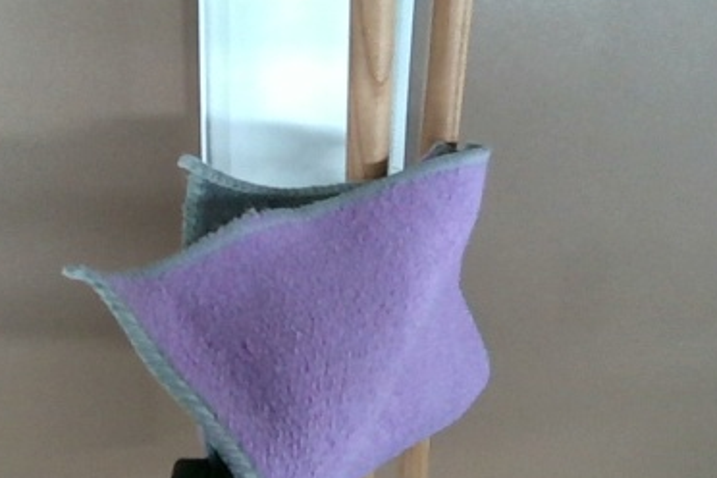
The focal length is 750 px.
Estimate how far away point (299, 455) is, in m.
0.156
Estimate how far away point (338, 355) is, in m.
0.165
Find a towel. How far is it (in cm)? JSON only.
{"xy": [330, 345], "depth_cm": 16.5}
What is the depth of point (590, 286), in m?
0.461
